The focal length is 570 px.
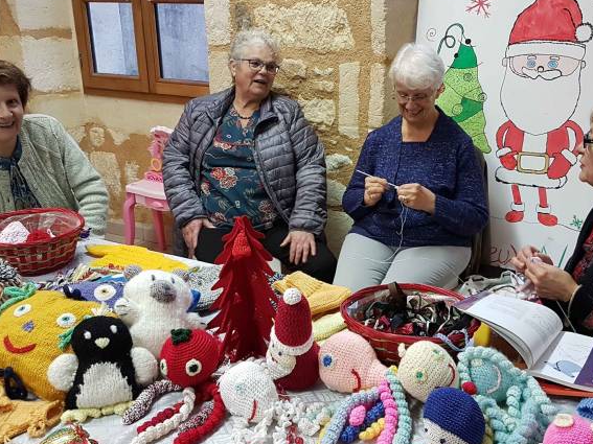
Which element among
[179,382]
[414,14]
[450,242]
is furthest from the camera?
[414,14]

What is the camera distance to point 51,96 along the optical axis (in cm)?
390

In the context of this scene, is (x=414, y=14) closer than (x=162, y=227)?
Yes

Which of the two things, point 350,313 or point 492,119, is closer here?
point 350,313

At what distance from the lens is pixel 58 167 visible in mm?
2337

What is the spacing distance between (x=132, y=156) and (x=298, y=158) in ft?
5.75

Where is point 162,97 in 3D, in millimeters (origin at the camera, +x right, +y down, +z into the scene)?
(-852, -796, 3707)

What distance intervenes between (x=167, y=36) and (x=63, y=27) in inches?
31.4

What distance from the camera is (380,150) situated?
2.34m

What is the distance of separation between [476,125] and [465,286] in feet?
2.70

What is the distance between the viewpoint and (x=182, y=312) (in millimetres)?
1268

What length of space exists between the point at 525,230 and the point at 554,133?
0.45 meters

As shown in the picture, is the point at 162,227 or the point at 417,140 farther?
the point at 162,227

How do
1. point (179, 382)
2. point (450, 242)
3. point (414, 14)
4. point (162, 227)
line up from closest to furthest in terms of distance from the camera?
point (179, 382) < point (450, 242) < point (414, 14) < point (162, 227)

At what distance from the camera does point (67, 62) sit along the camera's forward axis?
3.96m

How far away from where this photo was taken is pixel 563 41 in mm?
2284

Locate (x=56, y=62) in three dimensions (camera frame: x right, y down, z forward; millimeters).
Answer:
(-1588, -1064, 3901)

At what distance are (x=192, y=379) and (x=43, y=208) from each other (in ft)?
3.85

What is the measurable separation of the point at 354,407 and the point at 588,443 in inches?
16.0

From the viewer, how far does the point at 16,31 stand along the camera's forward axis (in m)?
3.69

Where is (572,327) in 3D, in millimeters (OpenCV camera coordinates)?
(724, 277, 1450)

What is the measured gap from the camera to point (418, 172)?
2.23 metres

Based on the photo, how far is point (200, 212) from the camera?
8.65ft
